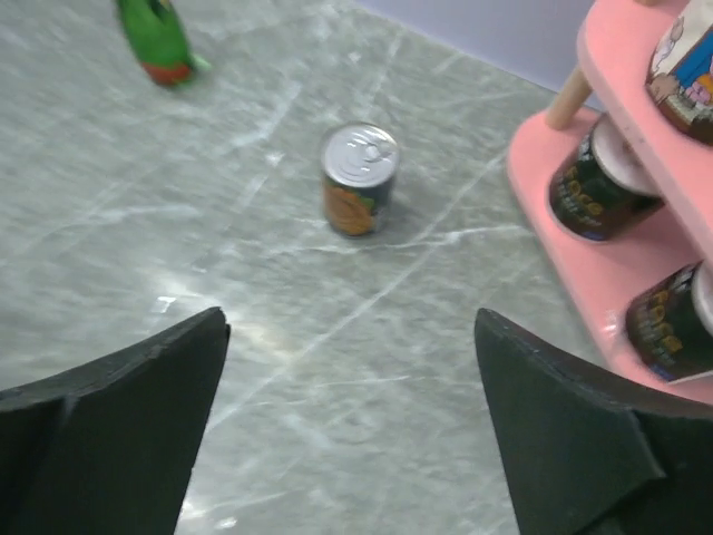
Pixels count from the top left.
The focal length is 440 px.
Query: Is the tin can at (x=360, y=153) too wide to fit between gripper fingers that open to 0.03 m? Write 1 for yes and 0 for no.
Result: 1
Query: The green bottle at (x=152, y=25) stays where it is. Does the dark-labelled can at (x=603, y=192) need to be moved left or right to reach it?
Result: left
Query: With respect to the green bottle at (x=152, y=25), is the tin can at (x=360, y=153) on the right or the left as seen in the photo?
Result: right
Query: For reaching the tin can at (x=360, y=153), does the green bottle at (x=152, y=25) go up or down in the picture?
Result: down
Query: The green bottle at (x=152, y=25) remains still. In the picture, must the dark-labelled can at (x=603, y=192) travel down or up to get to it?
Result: up
